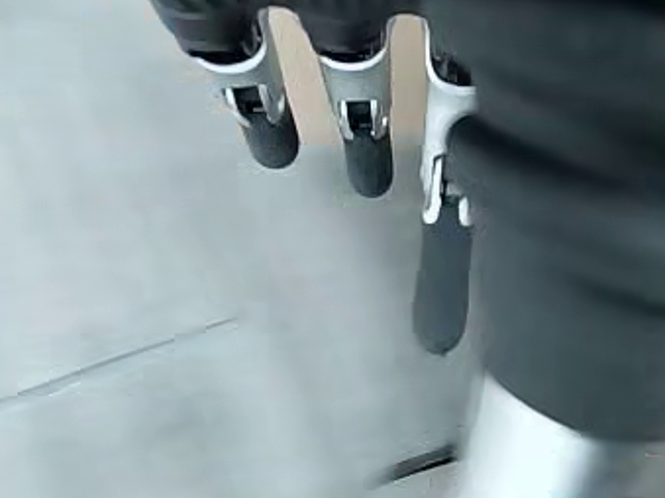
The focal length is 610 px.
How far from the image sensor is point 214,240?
0.59 m

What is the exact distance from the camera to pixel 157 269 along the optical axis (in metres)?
0.59

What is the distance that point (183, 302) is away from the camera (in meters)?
0.58

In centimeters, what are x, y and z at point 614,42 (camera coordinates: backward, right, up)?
(-4.7, 2.1, 1.6)

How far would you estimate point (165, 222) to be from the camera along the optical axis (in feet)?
1.97

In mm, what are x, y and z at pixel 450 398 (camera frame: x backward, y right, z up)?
(-531, 106, -134)

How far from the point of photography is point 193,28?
106mm

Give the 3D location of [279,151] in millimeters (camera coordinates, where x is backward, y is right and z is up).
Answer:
(-168, -13, 25)

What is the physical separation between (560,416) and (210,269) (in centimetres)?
53.9

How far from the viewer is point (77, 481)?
0.57 meters

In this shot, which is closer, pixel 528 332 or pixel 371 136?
pixel 528 332

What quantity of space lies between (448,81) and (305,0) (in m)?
0.04

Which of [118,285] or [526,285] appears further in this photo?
[118,285]

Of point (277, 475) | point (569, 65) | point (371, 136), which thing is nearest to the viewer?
point (569, 65)

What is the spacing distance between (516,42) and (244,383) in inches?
21.23

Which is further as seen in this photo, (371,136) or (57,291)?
(57,291)

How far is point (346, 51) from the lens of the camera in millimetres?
127

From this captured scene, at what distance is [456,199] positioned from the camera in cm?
13.5

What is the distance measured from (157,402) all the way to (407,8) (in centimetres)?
54.3

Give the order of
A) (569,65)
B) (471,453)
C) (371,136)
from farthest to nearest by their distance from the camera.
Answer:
(371,136), (471,453), (569,65)

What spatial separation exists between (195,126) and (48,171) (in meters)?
0.14

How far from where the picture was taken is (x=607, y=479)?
0.221ft

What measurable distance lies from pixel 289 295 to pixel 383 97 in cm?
43.5
